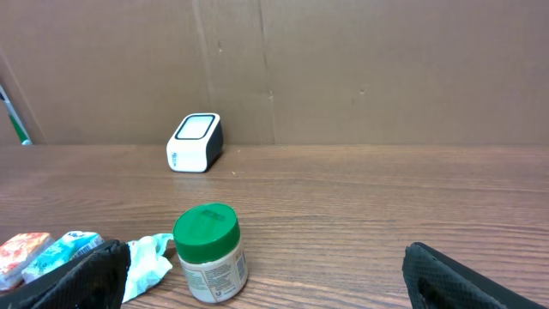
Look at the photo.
Comparing how far the spot at (x=501, y=24) and the spot at (x=281, y=124) are from the camera, the nearer is the spot at (x=501, y=24).
Between the spot at (x=105, y=57) and the spot at (x=85, y=243), the lens is nearest to the spot at (x=85, y=243).
By my estimate, the spot at (x=352, y=174) is 49.9 centimetres from the camera.
The camera is separated from the spot at (x=23, y=120) by 88.9 centimetres.
The spot at (x=178, y=97) sits 68.1 centimetres from the camera.
